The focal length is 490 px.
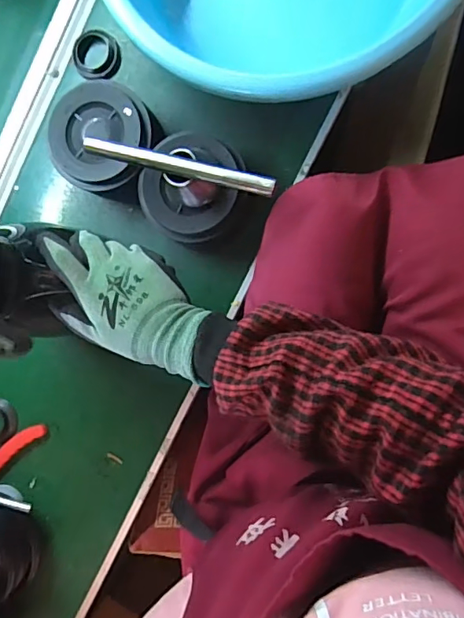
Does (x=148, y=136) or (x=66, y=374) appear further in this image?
(x=66, y=374)

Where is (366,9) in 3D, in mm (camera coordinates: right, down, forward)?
(157, -350, 574)

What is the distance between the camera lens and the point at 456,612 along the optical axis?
206 millimetres

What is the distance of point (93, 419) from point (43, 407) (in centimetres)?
7.4

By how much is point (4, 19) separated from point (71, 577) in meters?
0.746

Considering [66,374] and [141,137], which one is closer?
[141,137]

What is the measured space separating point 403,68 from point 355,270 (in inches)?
12.91

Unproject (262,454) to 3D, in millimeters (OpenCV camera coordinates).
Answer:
(29, 140, 475)

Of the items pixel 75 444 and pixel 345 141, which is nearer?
pixel 75 444

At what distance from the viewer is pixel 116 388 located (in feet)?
2.087

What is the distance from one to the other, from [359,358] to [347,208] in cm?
19.8

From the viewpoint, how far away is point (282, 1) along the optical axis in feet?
1.979

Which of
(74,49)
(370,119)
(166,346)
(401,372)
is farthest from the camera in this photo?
(370,119)

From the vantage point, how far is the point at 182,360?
39.6cm

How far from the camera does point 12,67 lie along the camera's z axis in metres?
0.649

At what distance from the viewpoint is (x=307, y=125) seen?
0.593 metres

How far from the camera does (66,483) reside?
65.2 cm

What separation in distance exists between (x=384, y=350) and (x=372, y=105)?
0.478m

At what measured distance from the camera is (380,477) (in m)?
0.319

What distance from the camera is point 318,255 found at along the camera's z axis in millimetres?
493

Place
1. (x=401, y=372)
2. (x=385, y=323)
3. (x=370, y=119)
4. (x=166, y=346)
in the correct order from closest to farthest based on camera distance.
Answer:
(x=401, y=372), (x=166, y=346), (x=385, y=323), (x=370, y=119)

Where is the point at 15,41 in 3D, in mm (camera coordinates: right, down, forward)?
(-286, -354, 650)

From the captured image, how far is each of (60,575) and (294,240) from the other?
21.45 inches
